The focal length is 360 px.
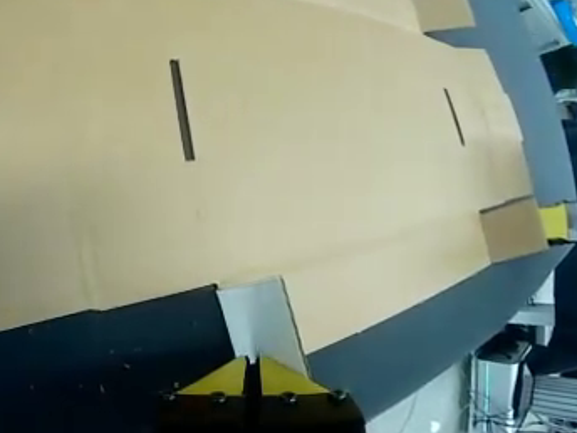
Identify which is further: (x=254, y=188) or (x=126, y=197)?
(x=254, y=188)

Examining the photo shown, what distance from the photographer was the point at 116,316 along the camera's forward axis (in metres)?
0.107

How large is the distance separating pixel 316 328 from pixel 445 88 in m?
0.201

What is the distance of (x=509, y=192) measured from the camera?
26.9 cm

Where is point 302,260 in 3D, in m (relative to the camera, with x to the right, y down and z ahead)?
(0.006, 0.019, 0.149)

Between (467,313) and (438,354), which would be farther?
(467,313)

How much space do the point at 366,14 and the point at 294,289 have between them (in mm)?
180

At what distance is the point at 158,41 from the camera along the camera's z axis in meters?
0.127

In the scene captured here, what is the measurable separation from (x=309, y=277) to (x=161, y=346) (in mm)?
68

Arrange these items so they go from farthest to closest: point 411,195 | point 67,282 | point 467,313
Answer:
point 467,313 > point 411,195 > point 67,282

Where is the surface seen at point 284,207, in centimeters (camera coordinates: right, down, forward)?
(-0.2, -0.4, 14.8)

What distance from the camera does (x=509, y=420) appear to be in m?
1.164

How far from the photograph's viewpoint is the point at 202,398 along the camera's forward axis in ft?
0.258

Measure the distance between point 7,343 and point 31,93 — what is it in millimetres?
90

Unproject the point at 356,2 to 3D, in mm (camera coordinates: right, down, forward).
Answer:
(48, -140, 198)

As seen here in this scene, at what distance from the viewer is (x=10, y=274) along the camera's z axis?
0.089 meters

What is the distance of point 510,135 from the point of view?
0.270 metres

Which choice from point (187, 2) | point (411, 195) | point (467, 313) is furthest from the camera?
point (467, 313)

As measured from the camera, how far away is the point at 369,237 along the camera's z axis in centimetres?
17.1

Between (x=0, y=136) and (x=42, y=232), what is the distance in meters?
0.039

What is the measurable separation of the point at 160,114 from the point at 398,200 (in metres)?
0.128

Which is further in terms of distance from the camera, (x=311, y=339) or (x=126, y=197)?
(x=311, y=339)

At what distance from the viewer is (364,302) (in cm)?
16.5
